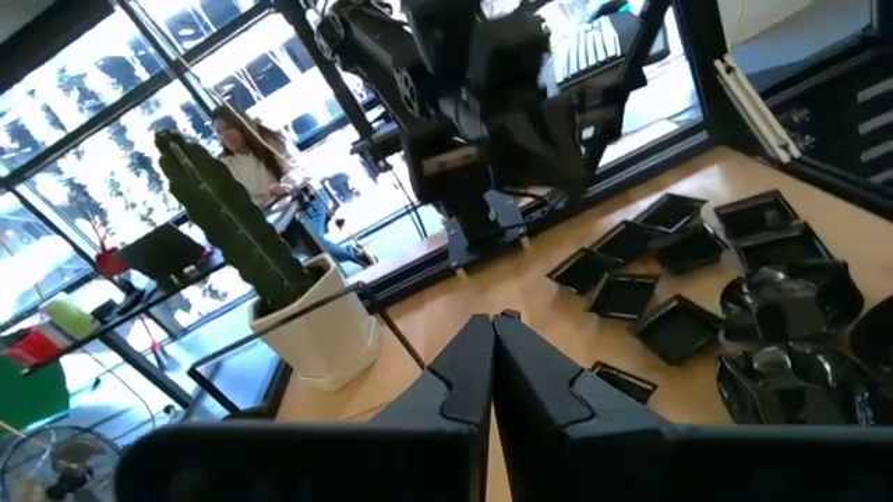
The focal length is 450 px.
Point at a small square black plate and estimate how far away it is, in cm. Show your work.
Pixel: (680, 326)
Edge pixels: (652, 349), (706, 310)
Size in pixels = sqrt((706 - 652)^2 + (349 - 310)^2) = 67 px
Physical size: about 5.8 cm
Depth = focal length * physical size / size in pixels = 450 * 5.8 / 67 = 39.0 cm
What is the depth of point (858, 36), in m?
0.604
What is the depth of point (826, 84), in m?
0.578
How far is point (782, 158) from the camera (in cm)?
51.9
